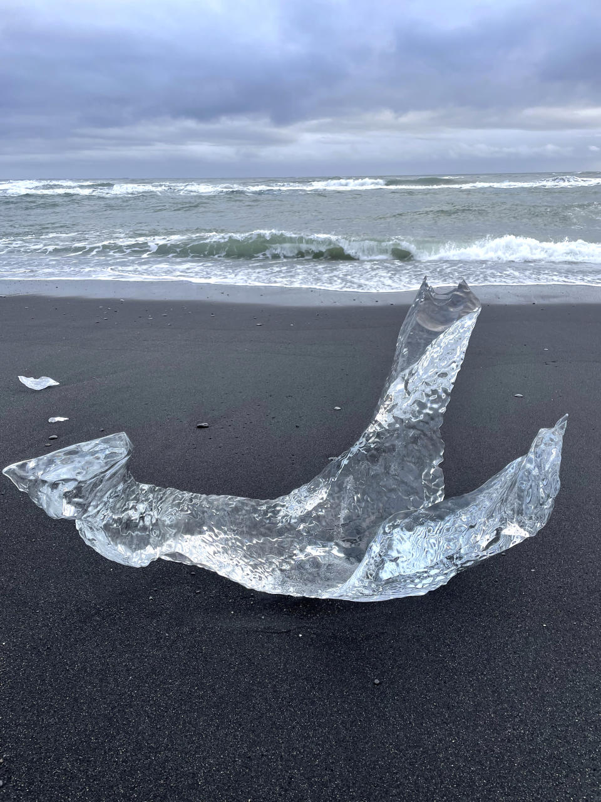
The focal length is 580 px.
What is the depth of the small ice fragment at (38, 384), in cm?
398.8
